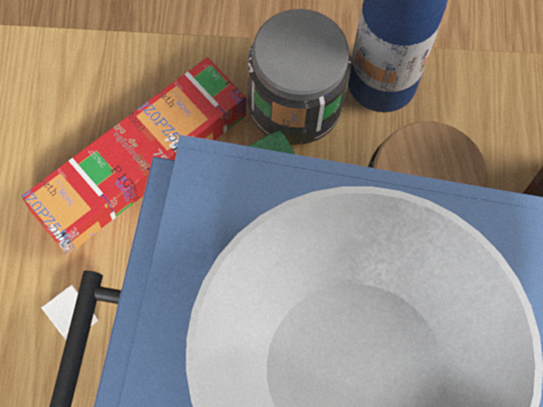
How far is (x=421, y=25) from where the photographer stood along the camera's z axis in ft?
2.365

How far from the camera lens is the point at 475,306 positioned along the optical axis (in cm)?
42.5

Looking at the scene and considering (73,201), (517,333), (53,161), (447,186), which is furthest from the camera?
(53,161)

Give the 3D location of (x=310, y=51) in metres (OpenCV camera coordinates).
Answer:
(0.030, -0.115, 0.764)

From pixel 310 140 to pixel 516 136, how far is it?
0.571ft

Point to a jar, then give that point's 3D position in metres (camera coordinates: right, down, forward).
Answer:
[298, 75], at (0.020, -0.096, 0.756)

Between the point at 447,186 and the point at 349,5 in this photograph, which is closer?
the point at 447,186

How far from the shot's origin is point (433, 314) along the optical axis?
1.431ft

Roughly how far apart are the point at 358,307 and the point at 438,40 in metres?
1.319

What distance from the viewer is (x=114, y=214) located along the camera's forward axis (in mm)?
805

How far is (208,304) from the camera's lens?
1.330 feet

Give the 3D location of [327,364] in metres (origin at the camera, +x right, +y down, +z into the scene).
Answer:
(0.024, 0.069, 0.431)

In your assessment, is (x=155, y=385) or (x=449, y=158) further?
(x=449, y=158)

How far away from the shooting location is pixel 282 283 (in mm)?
434

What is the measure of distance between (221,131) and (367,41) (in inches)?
5.79

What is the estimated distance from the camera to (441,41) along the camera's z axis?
66.77 inches

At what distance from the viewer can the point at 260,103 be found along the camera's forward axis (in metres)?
0.790
